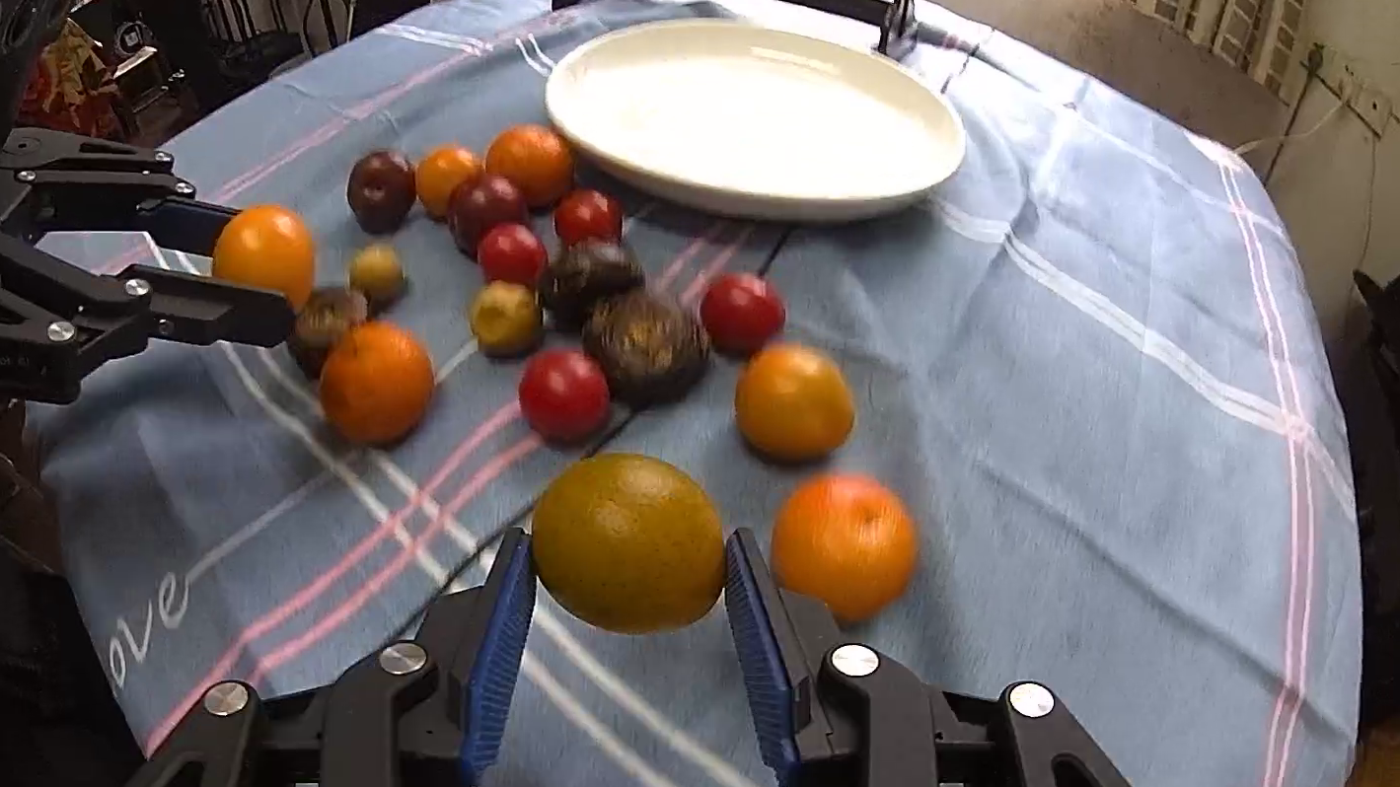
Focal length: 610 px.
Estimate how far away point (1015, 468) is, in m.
0.198
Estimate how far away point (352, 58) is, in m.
0.470
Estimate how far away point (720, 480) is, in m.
0.201
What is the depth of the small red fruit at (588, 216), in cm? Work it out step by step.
Physical size ≈ 3.0 cm
Edges: (555, 219), (622, 214)
Size in the image = √((622 − 555)² + (219 − 214)²) = 67 px
Depth = focal length × physical size / size in the image = 610 × 3.0 / 67 = 27.3 cm
